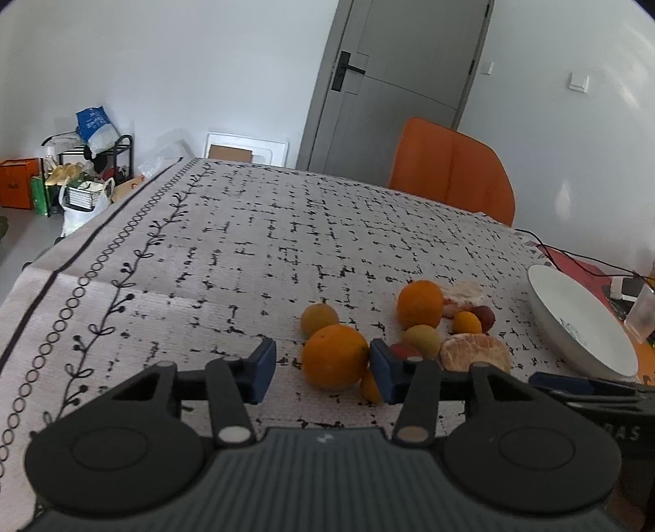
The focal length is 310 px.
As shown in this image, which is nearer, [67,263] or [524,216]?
[67,263]

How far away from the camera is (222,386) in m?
0.08

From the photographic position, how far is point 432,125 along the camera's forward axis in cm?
74.9

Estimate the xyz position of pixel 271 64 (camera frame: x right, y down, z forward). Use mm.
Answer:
(-277, -1084, 1292)

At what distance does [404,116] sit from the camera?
1525 mm

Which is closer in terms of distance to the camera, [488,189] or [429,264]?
[429,264]

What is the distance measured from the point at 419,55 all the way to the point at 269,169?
1.47 metres

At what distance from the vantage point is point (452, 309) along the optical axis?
24.7 centimetres

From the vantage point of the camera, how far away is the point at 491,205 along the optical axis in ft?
2.69

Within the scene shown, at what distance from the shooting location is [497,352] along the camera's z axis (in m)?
0.20

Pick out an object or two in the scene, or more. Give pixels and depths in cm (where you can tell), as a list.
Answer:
- orange chair (452, 172): 81.0 cm
- red fruit (485, 317): 23.7 cm
- glass (643, 315)
- large orange (335, 356): 15.0 cm
- brownish fruit (319, 319)
- small orange (371, 387)

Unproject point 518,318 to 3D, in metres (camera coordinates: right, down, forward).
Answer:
(0.211, 0.050, 0.281)

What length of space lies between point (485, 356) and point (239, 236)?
23.4 cm

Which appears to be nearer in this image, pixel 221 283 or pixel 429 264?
pixel 221 283

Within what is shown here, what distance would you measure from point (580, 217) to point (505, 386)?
1.11 meters

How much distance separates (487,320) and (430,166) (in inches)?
24.62

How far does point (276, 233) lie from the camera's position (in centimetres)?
29.4

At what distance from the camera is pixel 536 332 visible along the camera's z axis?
0.27 m
